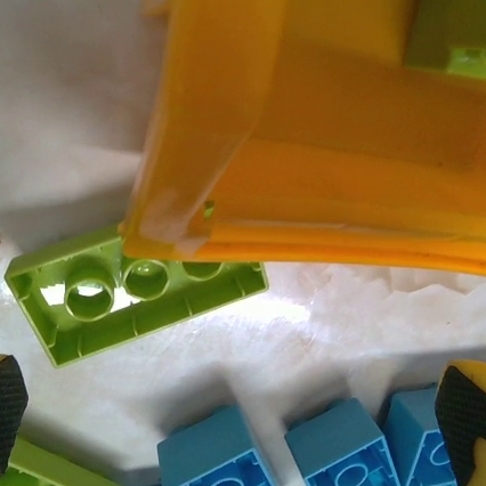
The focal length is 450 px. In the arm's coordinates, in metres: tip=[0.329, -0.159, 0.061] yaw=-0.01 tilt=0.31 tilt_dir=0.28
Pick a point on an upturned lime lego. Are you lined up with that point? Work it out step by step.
Upturned lime lego: at (136, 293)
Spot straight below the gripper: (189, 289)
Gap right in the picture ≈ -0.015 m
Gap up in the picture ≈ 0.002 m
Picture right, in the arm's axes = (cos(yaw), sin(yaw)) = (cos(-0.01), sin(-0.01)) = (1.000, -0.010)
Picture up, in the arm's axes = (-sin(yaw), cos(yaw)) = (0.010, 1.000)
Move = gap right · picture right + gap up · picture up = -0.015 · (1.000, -0.010) + 0.002 · (0.010, 1.000) = (-0.015, 0.002) m
New position = tip + move = (0.329, -0.159) + (-0.015, 0.002) = (0.314, -0.157) m
Distance to move = √((-0.015)² + 0.002²) = 0.015 m
Lined up (within 0.02 m)? 0.015 < 0.02, so yes
